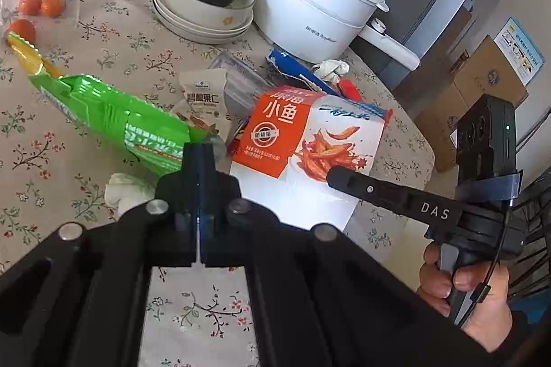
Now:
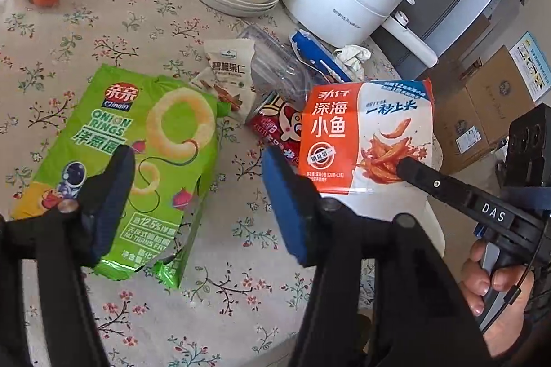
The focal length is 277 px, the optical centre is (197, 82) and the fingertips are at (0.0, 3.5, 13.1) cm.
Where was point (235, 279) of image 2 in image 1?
[223, 302]
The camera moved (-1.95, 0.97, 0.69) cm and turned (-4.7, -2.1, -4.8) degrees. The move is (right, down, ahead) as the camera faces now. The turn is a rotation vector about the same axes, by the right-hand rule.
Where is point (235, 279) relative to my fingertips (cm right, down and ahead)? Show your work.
Same point in image 1: (223, 302)
Lens distortion: too large to triangulate
Depth ~ 20.5 cm
Right of the camera ~ 3.5 cm
Down from the camera ~ 18.0 cm
Offset = (right, down, depth) - fingertips = (3.5, 18.0, 20.5) - (0.0, 3.5, 13.1) = (3.5, 14.5, 7.4) cm
Between the fingers? no
